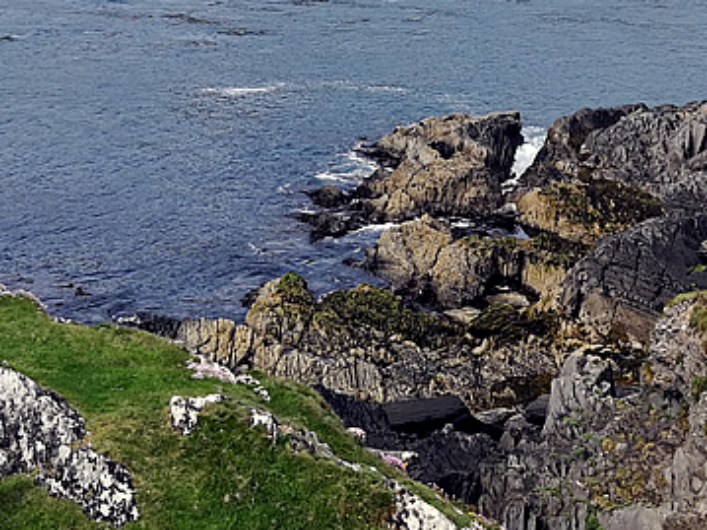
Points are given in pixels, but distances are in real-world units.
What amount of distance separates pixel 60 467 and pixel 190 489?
2.56m

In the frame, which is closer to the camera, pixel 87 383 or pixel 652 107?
pixel 87 383

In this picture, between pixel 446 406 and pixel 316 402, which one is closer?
pixel 316 402

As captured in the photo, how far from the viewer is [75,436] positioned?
2075 centimetres

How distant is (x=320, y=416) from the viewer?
24725mm

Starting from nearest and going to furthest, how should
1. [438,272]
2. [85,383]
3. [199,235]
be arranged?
[85,383], [438,272], [199,235]

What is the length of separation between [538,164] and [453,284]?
19.5 metres

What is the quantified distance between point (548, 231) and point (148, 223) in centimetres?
2403

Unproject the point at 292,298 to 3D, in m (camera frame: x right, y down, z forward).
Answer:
(-2.68, 1.49, 45.46)

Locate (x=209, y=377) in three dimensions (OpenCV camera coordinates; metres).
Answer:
(-3.49, 2.76, 25.06)

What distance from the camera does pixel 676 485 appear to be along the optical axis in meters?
27.2

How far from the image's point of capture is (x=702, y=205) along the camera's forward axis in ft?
185

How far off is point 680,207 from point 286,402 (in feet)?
126

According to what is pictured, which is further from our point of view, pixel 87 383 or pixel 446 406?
pixel 446 406

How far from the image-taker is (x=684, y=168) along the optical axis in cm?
6112

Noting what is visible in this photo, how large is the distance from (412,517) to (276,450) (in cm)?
328

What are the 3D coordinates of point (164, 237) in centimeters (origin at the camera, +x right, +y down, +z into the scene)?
(-1082, -167, 5873)

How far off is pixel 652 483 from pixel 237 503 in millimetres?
13588

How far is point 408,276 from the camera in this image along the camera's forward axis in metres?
50.8

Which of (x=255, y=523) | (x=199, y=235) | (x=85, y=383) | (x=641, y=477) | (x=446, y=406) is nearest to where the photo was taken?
(x=255, y=523)

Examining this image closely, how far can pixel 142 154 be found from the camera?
7413 centimetres

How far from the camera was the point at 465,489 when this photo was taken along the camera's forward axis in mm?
31057

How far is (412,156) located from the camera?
65746mm
